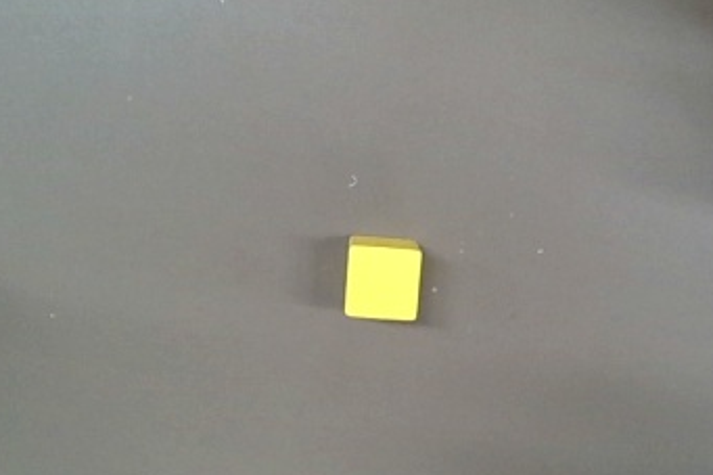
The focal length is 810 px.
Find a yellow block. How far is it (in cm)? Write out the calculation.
Position in the image: (383, 270)
Edge pixels: (380, 319), (386, 240)
Apparent size = √((386 - 380)² + (319 - 240)²) = 79 px
True size ≈ 5.4 cm
Depth = focal length × true size / apparent size = 810 × 5.4 / 79 = 55.4 cm
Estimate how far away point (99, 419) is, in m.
0.603
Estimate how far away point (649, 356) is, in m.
0.616
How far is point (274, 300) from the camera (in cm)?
59.6
